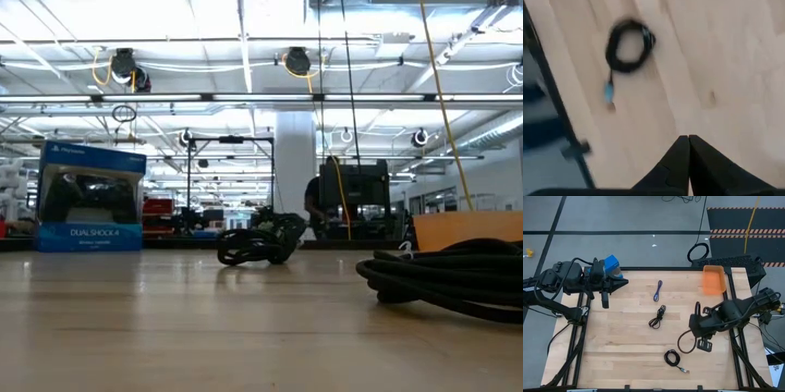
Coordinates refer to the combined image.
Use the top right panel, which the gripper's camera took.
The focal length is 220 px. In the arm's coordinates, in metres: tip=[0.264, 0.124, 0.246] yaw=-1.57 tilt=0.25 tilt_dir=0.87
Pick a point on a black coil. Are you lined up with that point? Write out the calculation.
Black coil: at (628, 45)
Where the gripper would land: (701, 87)
Offset right in the picture: about -0.121 m
Offset up in the picture: about 0.065 m
Picture right, in the arm's axes = (cos(yaw), sin(yaw)) = (cos(-1.57), sin(-1.57)) = (0.001, -1.000)
Picture up, in the arm's axes = (-sin(yaw), cos(yaw)) = (1.000, 0.001)
Move = offset right * picture right + offset up * picture up = -0.121 * (0.001, -1.000) + 0.065 * (1.000, 0.001) = (0.065, 0.121) m
Goal = tip + move = (0.264, 0.124) + (0.065, 0.121) = (0.329, 0.245) m
Length of the move = sqrt(0.065^2 + 0.121^2) = 0.137 m
Lined up (within 0.02 m)? 0.137 >= 0.02, so no
